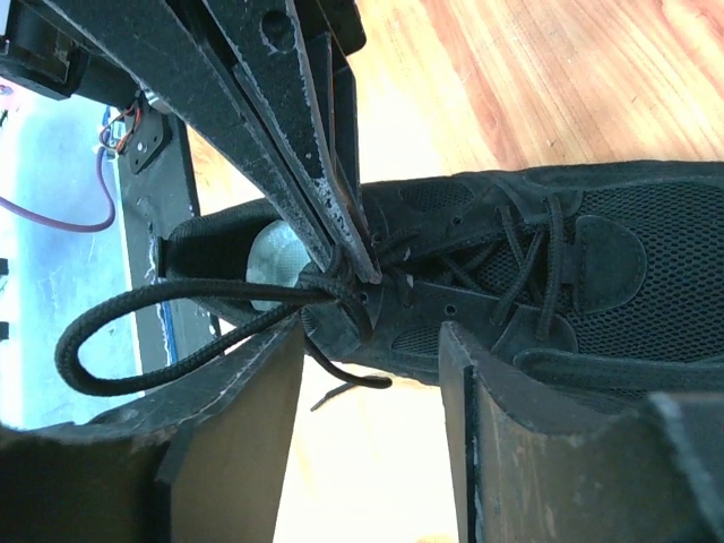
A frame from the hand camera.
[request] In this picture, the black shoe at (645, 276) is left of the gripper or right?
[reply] Right.
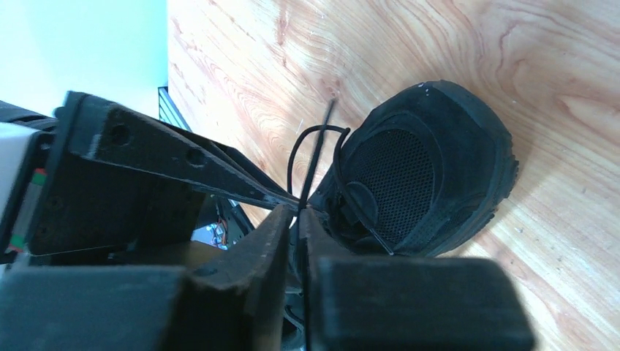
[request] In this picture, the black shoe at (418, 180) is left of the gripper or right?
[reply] Right.
